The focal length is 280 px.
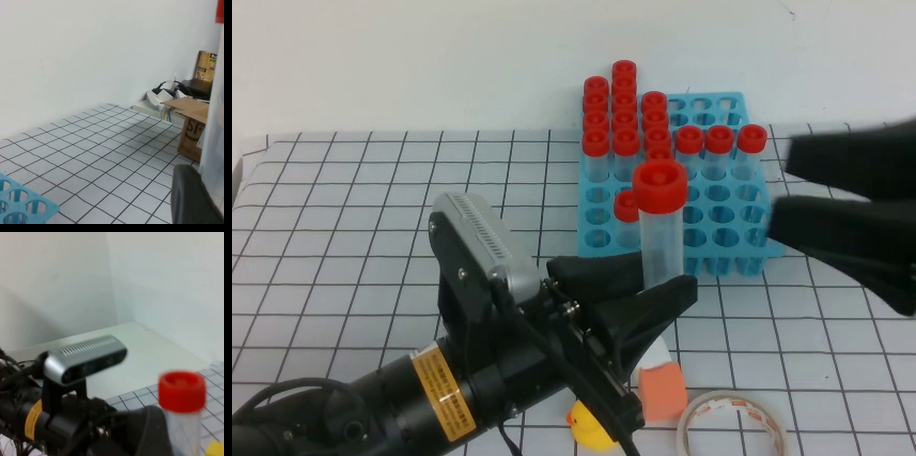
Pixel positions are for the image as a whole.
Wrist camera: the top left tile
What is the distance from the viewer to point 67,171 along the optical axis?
1.756 feet

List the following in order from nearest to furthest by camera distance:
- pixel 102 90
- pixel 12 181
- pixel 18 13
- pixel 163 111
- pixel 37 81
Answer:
pixel 12 181 → pixel 18 13 → pixel 37 81 → pixel 102 90 → pixel 163 111

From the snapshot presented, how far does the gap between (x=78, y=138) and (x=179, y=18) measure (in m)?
0.992

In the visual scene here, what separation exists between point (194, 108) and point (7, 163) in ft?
1.483

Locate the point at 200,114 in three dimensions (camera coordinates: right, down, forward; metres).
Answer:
(0.211, 0.005, 0.683)

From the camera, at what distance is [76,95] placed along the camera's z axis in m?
0.841

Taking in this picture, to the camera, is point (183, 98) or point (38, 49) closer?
point (38, 49)

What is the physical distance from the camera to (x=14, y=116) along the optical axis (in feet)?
2.130

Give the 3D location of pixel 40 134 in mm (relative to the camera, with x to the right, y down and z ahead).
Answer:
(-169, 54, 677)

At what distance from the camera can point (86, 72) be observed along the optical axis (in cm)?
84.8

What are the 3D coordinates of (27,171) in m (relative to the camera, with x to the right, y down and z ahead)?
(-0.153, 0.109, 0.515)

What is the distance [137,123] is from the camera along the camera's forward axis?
0.864 metres

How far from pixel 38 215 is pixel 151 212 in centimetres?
19.8

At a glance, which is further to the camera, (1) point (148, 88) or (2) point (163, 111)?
(1) point (148, 88)

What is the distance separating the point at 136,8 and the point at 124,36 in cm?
10.5

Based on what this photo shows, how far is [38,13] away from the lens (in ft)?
2.019

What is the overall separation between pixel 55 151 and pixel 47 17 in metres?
0.301

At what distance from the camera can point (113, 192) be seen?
19.45 inches

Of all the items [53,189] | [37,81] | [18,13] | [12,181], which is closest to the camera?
[12,181]

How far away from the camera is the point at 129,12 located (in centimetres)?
95.8

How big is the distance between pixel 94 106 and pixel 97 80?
9.1 centimetres

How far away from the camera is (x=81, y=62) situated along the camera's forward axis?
31.96 inches

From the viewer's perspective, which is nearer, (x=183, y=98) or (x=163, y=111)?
(x=183, y=98)
